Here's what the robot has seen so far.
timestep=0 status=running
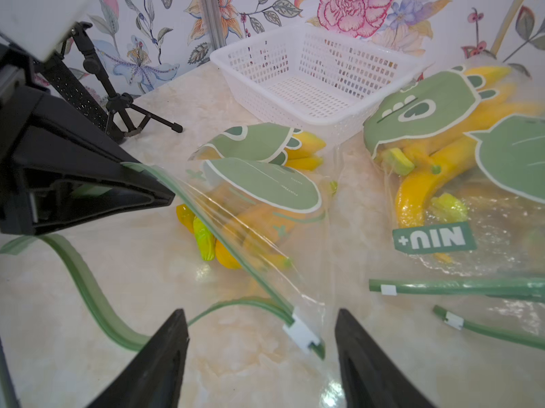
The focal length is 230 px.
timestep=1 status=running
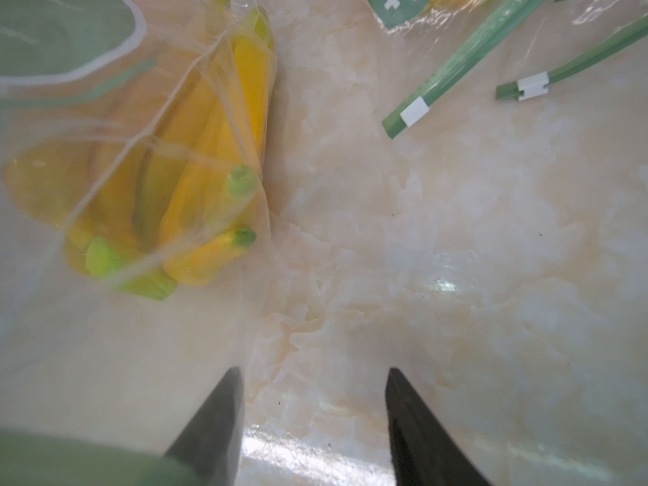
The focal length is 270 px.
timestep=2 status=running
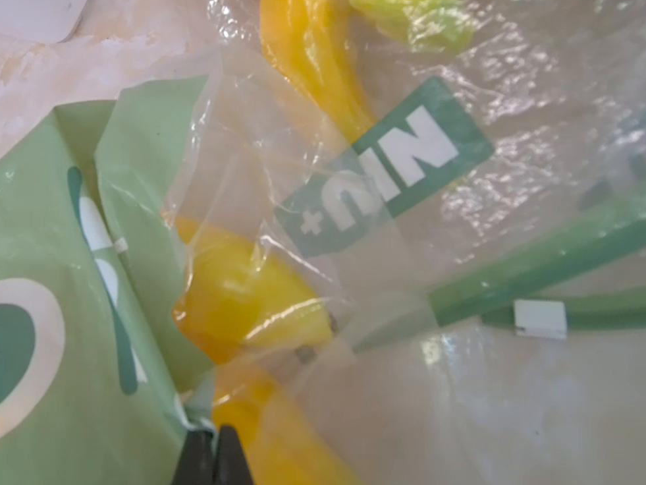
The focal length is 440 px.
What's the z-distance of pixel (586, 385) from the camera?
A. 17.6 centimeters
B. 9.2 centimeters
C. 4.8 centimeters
A
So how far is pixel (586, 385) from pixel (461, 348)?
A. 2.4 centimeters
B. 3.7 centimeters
B
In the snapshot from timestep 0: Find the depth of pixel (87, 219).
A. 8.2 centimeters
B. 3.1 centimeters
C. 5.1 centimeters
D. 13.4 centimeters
D
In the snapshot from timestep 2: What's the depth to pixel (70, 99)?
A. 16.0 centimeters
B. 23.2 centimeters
B
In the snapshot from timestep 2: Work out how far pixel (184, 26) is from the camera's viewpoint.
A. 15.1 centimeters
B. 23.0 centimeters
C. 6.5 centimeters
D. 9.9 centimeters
B
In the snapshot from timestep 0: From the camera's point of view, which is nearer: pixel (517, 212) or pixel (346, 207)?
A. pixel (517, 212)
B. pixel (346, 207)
A
